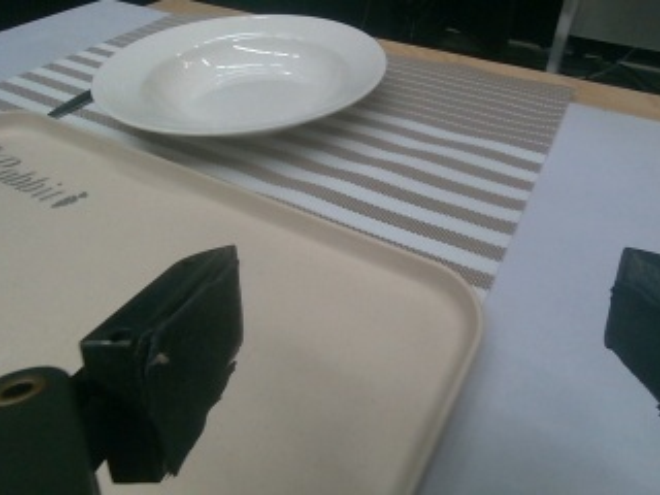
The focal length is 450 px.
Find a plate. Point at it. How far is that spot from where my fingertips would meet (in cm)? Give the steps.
Where the fingertips would meet: pixel (414, 273), depth ≈ 11.2 cm
Plate: pixel (232, 77), depth ≈ 38.0 cm
Ahead = object depth - fingertip depth = 38.0 - 11.2 = 26.8 cm
Right of the fingertips ≈ -13.4 cm
Down from the fingertips ≈ -15.1 cm
Total distance = √(ahead² + right² + down²) = √(26.8² + (-13.4)² + (-15.1)²) = 33.6 cm
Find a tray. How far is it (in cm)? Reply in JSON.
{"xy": [75, 213], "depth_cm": 26.1}
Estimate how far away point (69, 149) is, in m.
0.31
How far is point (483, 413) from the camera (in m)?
0.18
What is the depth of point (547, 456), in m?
0.17
